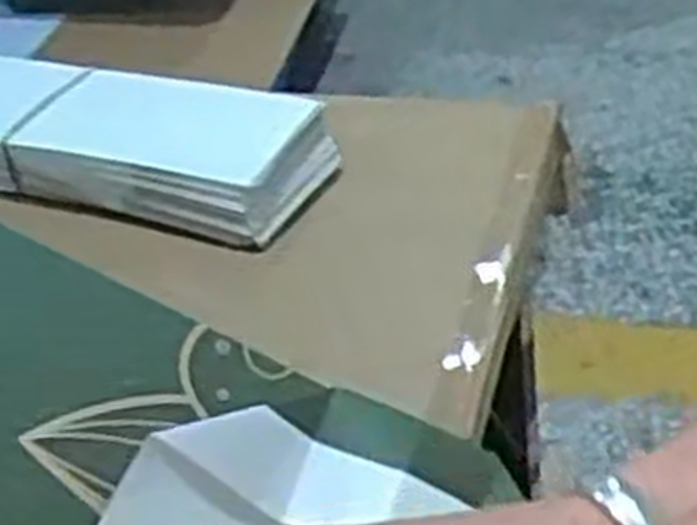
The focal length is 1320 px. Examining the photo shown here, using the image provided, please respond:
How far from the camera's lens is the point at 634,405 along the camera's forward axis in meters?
1.66

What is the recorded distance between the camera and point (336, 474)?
0.43 m

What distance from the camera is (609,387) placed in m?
1.71

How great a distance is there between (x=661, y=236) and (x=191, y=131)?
54.81 inches

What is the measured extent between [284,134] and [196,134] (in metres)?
0.05

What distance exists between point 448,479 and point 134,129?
1.085 feet

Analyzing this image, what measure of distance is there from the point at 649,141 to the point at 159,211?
1.67 m

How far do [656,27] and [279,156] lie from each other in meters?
2.08

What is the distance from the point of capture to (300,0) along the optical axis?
2.46m

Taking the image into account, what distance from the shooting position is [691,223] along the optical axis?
202.3cm

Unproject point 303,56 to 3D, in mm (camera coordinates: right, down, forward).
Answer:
(-84, -384, 2464)

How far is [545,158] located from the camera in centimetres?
74.7

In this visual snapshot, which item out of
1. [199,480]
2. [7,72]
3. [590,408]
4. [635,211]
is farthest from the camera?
[635,211]

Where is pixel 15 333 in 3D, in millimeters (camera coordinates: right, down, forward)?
(-108, 23, 423)

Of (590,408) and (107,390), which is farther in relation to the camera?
(590,408)

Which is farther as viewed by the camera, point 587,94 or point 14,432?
point 587,94

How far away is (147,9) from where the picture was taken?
2231mm

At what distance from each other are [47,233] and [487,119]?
0.26 m

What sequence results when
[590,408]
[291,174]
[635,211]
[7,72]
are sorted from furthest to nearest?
[635,211]
[590,408]
[7,72]
[291,174]

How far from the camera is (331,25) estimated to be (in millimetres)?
2515

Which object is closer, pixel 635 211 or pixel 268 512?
pixel 268 512

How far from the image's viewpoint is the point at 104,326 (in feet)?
1.43

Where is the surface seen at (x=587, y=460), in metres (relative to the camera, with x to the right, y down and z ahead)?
(0.281, 0.234, 1.590)
